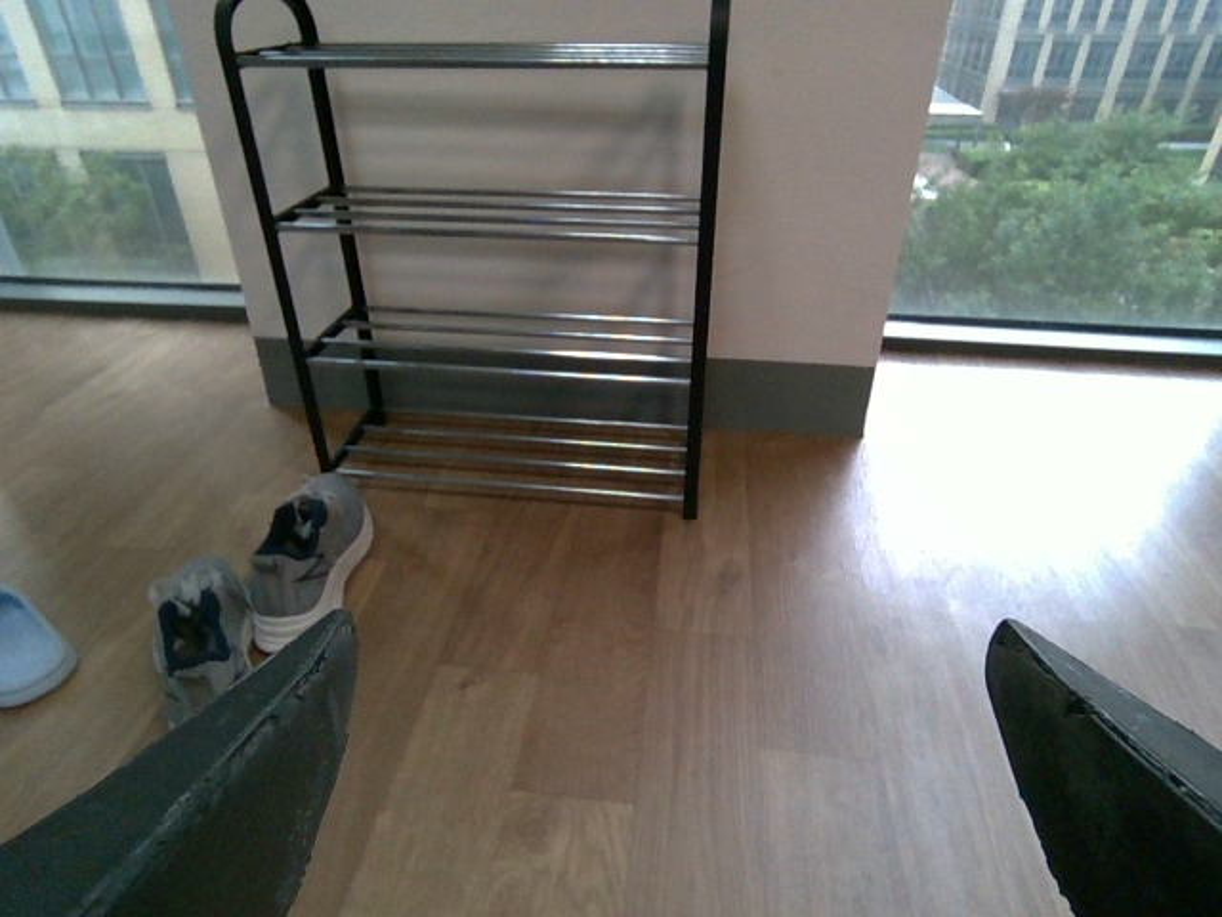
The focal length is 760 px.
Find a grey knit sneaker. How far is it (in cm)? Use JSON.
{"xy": [319, 535], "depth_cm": 77.8}
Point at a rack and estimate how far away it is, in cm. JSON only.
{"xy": [562, 449], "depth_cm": 108.1}
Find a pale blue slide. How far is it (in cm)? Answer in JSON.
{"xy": [35, 658], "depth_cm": 73.6}
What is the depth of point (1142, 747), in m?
0.07
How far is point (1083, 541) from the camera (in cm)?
92.3
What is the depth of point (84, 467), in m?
1.01
